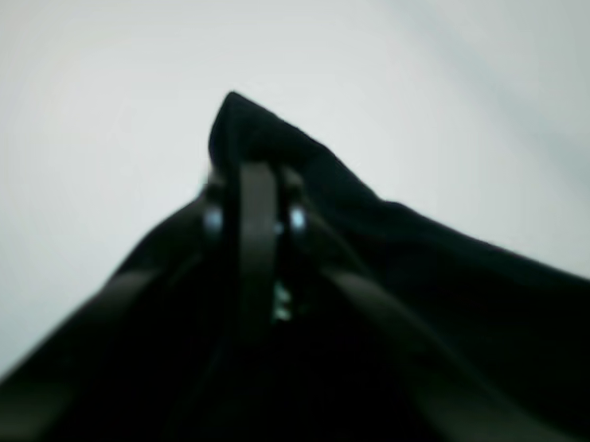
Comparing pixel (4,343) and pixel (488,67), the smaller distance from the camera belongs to pixel (4,343).
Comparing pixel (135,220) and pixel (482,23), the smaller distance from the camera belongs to pixel (135,220).
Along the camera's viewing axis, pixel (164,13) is 0.173 m out.
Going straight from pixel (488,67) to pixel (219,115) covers 0.108 m.
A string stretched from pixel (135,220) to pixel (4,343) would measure 0.064 m.
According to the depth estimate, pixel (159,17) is 0.172 m from the camera.
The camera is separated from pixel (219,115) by 0.168 m.
